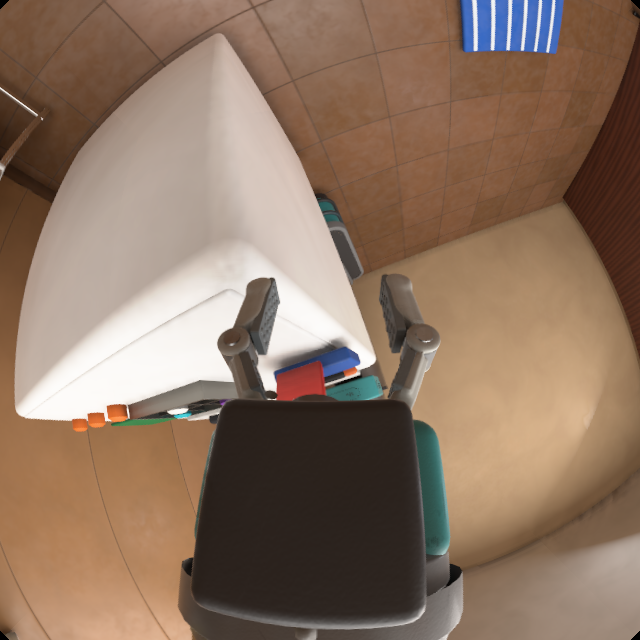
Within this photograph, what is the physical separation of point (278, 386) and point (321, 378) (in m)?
0.055

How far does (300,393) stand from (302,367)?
3.6cm

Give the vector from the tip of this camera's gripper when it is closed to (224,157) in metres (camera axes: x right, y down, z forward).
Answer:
(-0.070, -0.104, 0.036)

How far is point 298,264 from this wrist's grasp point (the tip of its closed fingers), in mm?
117

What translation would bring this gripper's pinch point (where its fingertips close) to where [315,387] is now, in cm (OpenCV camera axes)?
(-0.9, 8.3, 16.8)

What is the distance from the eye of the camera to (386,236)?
1.701 meters

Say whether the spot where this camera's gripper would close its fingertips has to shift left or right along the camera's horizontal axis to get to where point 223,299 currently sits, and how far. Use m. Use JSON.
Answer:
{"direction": "left", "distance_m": 0.058}

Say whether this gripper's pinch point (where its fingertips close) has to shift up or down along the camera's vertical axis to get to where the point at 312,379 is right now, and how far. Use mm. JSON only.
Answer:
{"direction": "down", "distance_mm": 76}

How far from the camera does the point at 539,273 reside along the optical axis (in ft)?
5.510

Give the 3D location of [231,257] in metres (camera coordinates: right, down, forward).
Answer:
(-0.045, -0.032, 0.129)

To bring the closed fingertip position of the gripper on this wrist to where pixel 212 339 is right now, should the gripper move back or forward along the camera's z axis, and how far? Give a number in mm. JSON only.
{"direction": "forward", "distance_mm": 76}

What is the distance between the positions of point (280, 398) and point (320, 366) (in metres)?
0.059

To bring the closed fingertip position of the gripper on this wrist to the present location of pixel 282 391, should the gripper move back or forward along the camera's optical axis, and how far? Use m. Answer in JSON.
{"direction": "forward", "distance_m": 0.183}

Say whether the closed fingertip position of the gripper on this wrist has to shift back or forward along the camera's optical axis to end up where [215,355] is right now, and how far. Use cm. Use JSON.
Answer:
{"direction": "forward", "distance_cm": 11.5}

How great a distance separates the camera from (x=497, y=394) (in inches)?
63.74

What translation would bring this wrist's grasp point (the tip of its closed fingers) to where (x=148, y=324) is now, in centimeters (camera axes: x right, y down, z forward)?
(-11.5, 1.3, 3.0)

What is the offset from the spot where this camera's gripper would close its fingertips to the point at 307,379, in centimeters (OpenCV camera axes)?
(-1.8, 7.7, 18.0)

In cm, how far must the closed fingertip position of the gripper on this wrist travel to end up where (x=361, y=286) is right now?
206.9

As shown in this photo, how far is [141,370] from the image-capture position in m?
0.214

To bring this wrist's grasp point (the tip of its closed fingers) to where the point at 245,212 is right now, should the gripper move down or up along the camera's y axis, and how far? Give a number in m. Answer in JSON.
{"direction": "up", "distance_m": 0.054}
